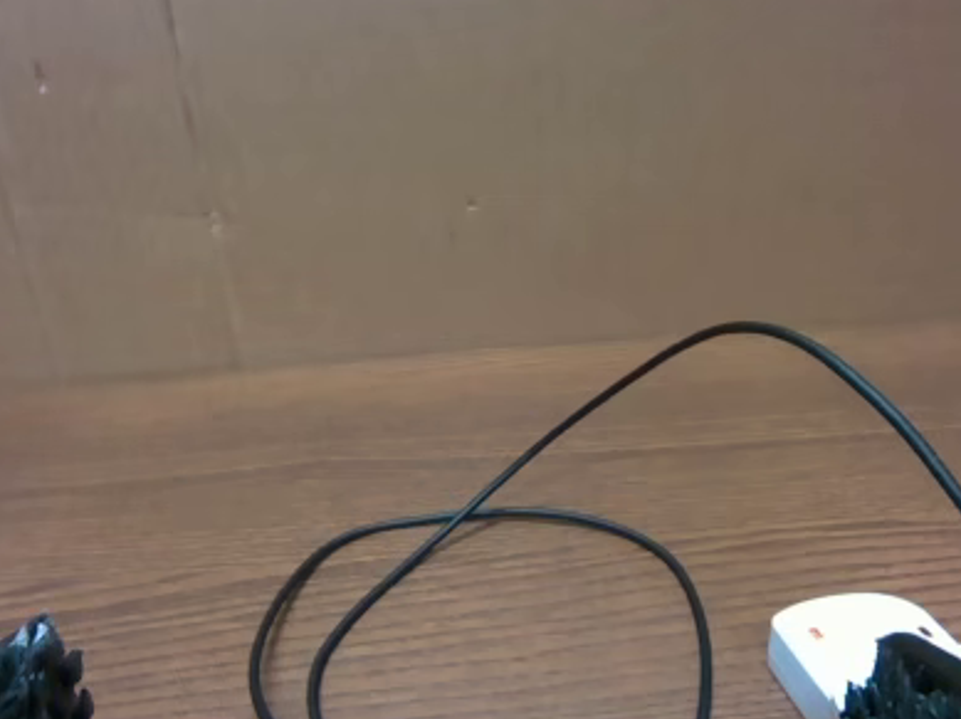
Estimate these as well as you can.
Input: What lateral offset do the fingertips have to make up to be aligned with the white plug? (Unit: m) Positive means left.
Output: -0.130
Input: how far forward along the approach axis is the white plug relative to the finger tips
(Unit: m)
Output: 0.166
